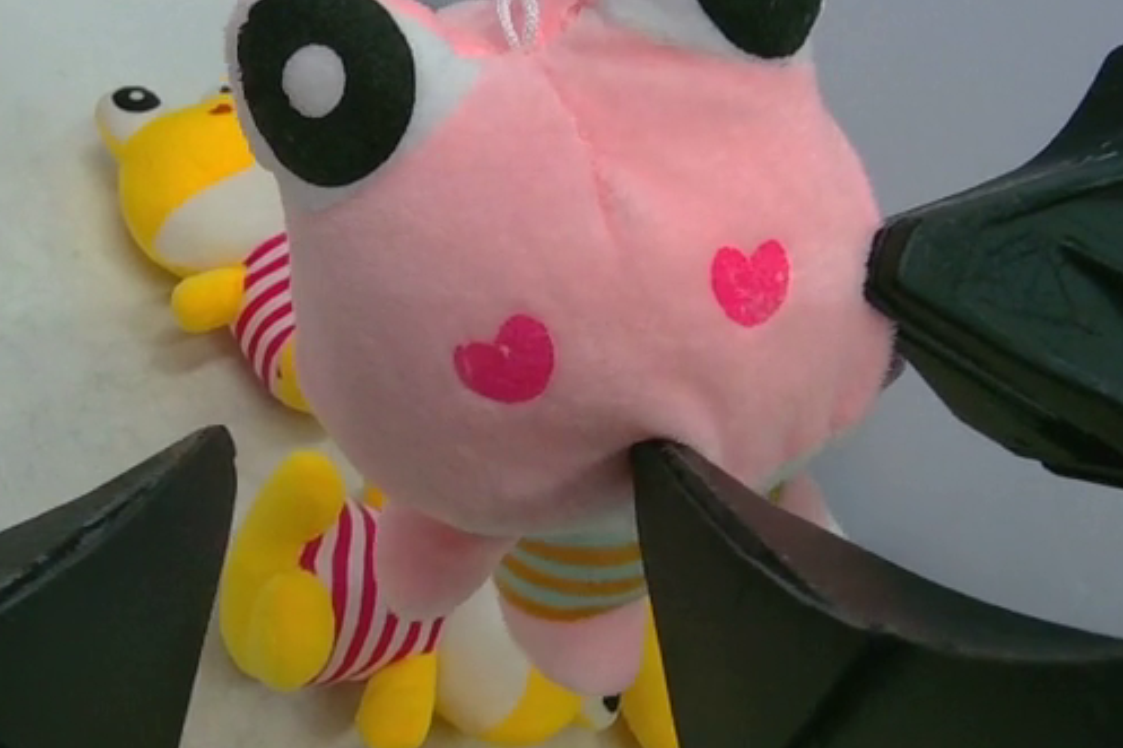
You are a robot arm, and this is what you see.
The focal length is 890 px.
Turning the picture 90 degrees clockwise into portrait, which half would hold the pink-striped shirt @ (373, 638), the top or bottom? top
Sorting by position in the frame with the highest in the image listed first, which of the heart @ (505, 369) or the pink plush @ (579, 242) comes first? the pink plush
